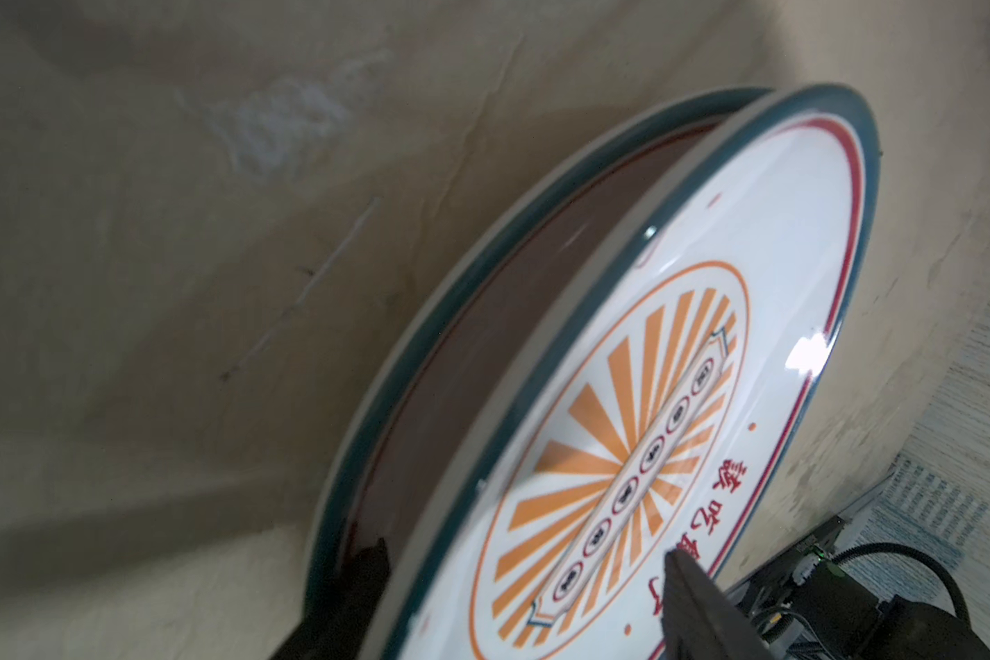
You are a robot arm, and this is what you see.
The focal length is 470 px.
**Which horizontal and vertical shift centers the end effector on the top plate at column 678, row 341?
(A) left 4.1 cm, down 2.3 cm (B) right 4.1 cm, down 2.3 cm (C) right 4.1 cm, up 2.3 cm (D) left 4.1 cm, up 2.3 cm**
C

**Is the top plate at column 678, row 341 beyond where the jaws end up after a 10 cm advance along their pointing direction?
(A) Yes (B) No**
B

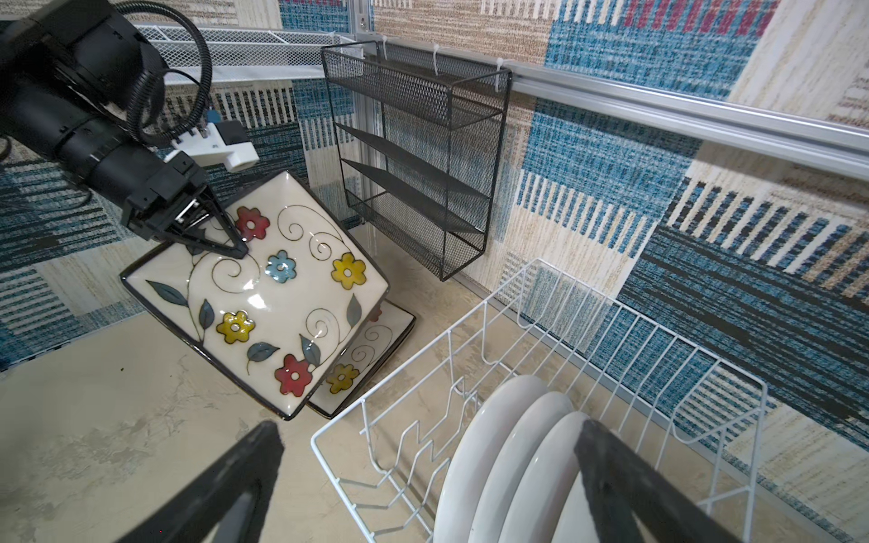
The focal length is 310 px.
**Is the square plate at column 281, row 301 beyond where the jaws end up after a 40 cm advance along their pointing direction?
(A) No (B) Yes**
A

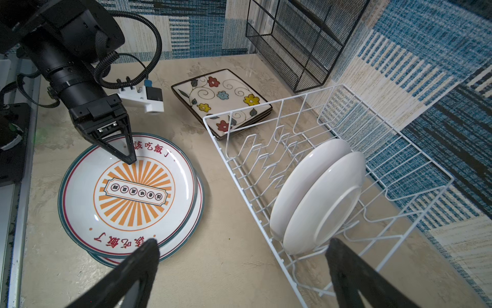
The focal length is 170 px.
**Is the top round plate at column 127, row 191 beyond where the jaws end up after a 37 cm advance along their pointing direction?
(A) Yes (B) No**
B

